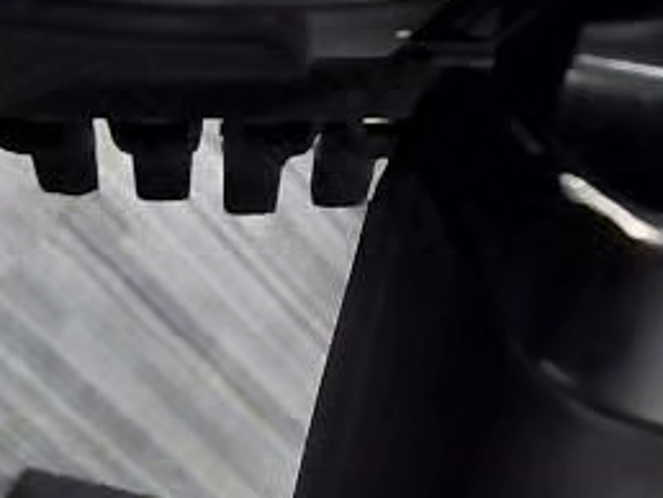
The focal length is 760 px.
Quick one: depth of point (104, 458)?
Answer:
25.8 in
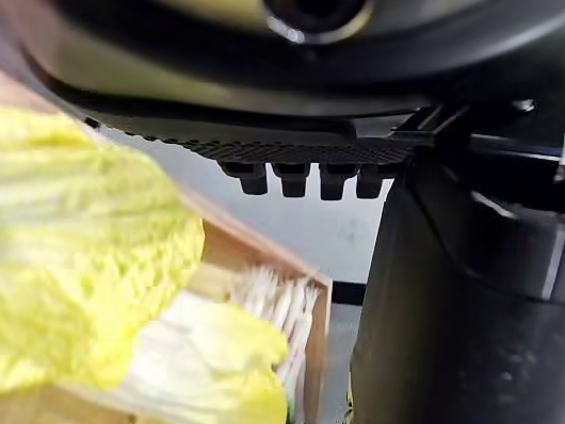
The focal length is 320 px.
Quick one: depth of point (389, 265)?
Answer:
2.4 in
